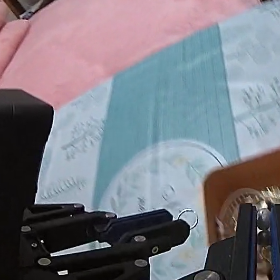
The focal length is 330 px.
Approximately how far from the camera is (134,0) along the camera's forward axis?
1.26 m

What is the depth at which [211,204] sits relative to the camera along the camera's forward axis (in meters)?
0.32

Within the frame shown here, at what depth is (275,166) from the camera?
1.009 ft

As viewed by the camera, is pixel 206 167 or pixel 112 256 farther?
pixel 206 167

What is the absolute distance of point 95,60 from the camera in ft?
3.62

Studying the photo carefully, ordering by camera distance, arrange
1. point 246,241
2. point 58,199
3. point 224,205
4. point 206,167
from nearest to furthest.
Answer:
1. point 246,241
2. point 224,205
3. point 206,167
4. point 58,199

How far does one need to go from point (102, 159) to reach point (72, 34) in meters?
1.10

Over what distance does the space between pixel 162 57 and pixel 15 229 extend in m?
0.52

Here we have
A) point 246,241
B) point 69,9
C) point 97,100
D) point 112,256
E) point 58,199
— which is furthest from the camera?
point 69,9

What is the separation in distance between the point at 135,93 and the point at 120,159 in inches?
5.52

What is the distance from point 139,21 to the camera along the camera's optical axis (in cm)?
108.2

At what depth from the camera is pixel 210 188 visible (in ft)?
1.06

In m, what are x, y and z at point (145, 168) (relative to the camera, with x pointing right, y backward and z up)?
(0.007, -0.458, -0.040)

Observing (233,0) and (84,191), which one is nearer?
(84,191)

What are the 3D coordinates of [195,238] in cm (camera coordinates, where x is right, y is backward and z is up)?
(5.7, -34.9, -11.0)

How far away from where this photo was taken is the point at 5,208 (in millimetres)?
127

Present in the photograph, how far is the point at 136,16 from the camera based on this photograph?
1.12 m

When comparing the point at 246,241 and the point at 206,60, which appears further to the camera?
the point at 206,60

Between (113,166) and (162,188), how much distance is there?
112 millimetres

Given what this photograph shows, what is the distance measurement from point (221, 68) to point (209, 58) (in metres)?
0.04

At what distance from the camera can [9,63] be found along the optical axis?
78.36 inches

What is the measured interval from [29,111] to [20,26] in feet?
7.77

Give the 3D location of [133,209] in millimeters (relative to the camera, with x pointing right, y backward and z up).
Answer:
(-11, -430, -91)
